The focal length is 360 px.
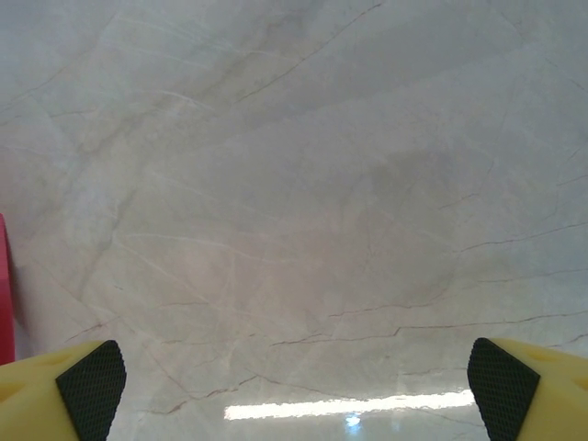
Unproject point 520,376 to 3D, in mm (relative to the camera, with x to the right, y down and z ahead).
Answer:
(47, 32, 73)

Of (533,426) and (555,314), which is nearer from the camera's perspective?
(533,426)

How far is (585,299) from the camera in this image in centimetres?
11.2

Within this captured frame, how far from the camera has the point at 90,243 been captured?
0.170m

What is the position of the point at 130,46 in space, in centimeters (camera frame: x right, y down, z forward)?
(-6.8, -7.5, 15.3)

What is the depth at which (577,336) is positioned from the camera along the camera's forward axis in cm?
11.3

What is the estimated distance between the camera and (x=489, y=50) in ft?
0.372

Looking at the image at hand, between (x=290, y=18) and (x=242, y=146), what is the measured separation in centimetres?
5.0

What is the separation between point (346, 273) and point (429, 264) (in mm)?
29

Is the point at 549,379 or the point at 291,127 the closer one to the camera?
the point at 549,379

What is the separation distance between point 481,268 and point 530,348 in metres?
0.042

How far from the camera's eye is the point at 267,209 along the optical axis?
0.463 ft

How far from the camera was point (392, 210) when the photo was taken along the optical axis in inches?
4.99

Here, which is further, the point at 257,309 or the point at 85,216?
the point at 85,216

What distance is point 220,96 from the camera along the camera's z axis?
5.61 inches

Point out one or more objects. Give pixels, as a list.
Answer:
- paper (5,294)

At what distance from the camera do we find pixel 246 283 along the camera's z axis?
14.7cm

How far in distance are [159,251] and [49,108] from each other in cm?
8.8
